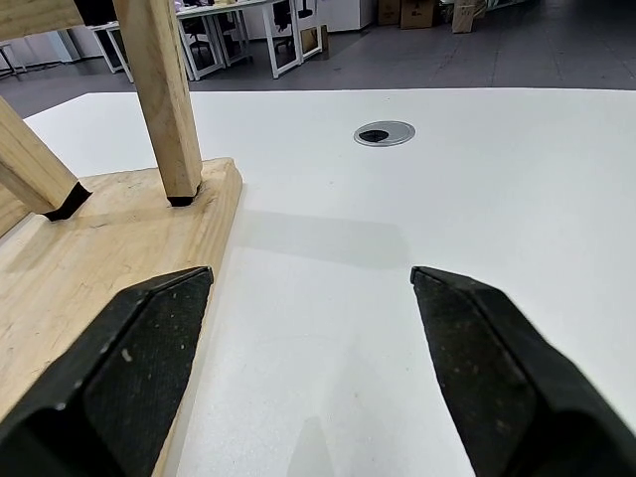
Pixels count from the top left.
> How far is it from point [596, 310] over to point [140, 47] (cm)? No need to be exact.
Somewhere around 30 centimeters.
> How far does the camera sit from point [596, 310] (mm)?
Somewhere near 167 millimeters.
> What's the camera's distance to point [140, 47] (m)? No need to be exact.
Around 0.18 meters.
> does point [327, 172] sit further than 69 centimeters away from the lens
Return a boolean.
False
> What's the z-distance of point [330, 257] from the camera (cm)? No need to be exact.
I'd say 22 centimeters.
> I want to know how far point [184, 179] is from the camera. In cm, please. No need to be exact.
Close to 23 centimeters.
